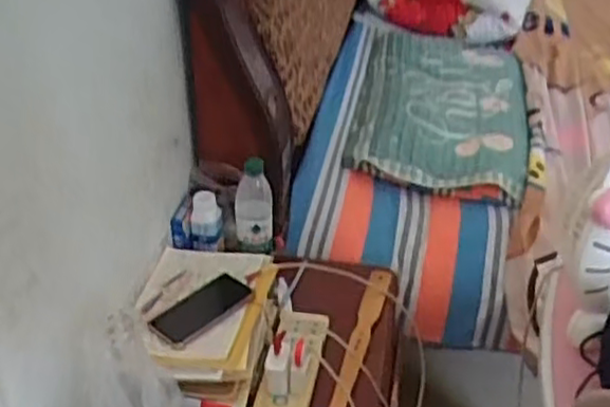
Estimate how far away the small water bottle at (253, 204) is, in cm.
129.9
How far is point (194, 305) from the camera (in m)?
1.140
